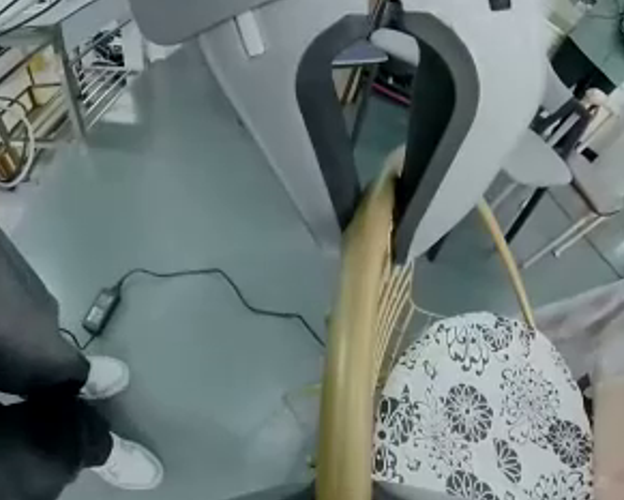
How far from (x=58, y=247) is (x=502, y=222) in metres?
1.77

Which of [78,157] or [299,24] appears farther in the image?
[78,157]

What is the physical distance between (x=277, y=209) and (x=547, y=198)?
1.72m

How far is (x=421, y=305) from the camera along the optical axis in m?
1.04

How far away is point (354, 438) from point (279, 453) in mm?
734

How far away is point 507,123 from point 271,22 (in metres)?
0.07

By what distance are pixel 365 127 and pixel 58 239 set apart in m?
1.40

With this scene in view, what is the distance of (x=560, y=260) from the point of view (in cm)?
144.4

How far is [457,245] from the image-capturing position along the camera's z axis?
1274mm

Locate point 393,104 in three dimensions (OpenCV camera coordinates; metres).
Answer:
(0.463, -0.877, 1.866)

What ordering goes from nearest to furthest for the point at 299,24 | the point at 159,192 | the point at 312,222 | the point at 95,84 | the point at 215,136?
the point at 299,24, the point at 312,222, the point at 159,192, the point at 215,136, the point at 95,84

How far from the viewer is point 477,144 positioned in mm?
95

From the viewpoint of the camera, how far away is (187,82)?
4.958ft

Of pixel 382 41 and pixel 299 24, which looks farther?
pixel 382 41

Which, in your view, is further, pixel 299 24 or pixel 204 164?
pixel 204 164

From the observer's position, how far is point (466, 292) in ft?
3.71

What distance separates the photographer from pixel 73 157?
111.7 centimetres

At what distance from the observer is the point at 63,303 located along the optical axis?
79.2cm

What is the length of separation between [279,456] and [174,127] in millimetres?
1266

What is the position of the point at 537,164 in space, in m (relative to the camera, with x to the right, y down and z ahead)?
(0.719, -0.311, 0.926)

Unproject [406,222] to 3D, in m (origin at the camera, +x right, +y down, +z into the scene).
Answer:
(0.035, -0.011, 0.120)

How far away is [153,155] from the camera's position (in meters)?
1.18

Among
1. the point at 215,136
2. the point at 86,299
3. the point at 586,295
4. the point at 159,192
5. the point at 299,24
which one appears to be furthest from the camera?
the point at 215,136
